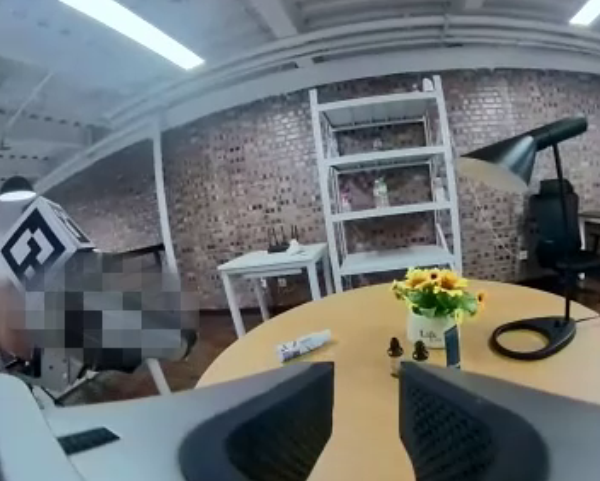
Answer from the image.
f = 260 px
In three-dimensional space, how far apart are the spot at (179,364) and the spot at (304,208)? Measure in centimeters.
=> 190.1 cm.
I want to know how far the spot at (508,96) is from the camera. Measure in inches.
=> 71.5 in.
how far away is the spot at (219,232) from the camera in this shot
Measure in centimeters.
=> 311.1 cm.
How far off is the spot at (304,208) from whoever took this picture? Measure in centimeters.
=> 270.4 cm.
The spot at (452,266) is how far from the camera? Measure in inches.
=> 72.7 in.
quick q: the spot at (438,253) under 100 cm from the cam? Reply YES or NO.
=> NO.
